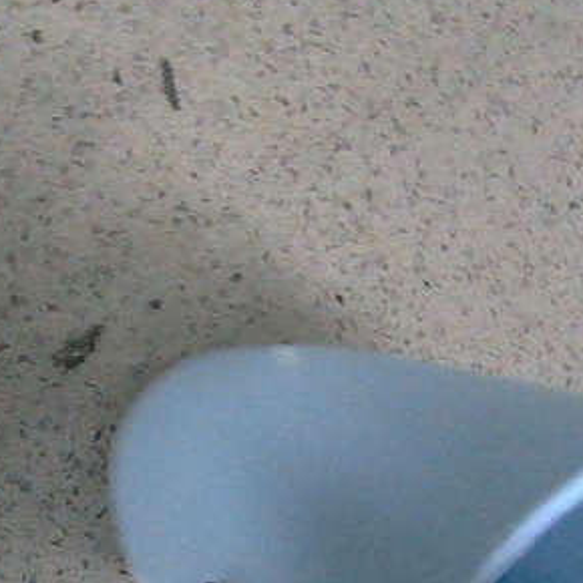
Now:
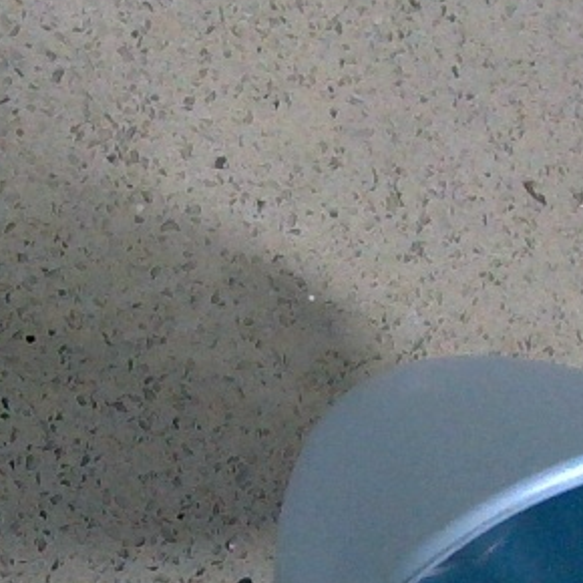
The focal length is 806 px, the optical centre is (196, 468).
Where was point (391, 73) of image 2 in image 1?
out of view
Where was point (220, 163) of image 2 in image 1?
out of view
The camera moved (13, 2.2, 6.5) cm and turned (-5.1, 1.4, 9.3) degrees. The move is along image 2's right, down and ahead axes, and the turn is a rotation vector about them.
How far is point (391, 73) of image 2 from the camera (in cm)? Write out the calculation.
In image 1: out of view, so can't triangulate
Estimated depth ≈ 21.4 cm
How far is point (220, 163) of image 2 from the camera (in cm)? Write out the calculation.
In image 1: out of view, so can't triangulate
Estimated depth ≈ 19.3 cm
